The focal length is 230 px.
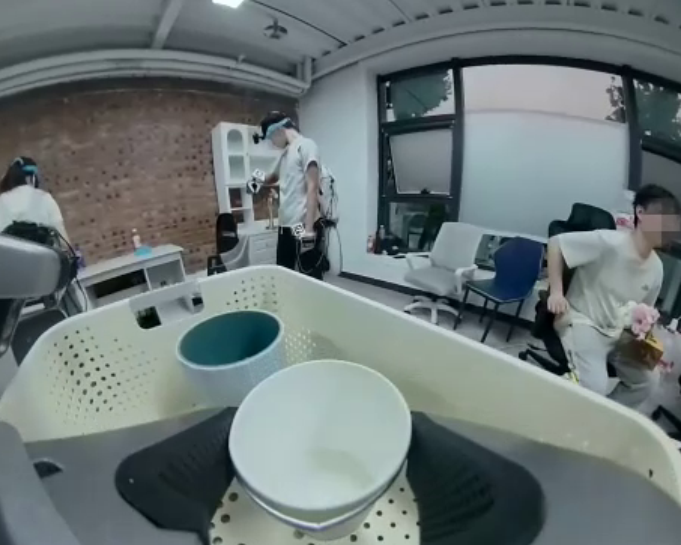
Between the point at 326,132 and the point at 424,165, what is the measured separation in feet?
4.135

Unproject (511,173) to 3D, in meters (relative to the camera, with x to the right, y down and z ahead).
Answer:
(1.604, -0.969, 1.836)

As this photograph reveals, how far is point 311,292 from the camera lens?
0.696ft

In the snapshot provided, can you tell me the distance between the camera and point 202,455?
4.8 cm

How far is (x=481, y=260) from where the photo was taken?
7.150 feet

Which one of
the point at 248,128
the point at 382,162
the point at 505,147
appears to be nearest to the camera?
the point at 505,147

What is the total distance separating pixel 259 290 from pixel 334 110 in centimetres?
305.1

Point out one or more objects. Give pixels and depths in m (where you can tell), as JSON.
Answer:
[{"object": "teal cup", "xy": [229, 344], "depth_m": 0.179}, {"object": "white cup", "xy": [319, 448]}, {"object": "basket", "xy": [550, 418]}]

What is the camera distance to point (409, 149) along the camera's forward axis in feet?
8.057

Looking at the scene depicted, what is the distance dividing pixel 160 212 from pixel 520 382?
2.712 metres

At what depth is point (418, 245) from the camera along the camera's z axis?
8.762ft

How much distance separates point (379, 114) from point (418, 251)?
1697 mm

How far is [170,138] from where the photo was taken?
1828mm

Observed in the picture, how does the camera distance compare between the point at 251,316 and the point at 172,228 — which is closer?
the point at 251,316

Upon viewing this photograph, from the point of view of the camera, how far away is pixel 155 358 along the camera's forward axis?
18.5 cm

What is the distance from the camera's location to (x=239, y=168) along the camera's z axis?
2246 mm

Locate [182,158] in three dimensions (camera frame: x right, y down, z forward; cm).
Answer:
(-159.3, -123.3, 196.7)
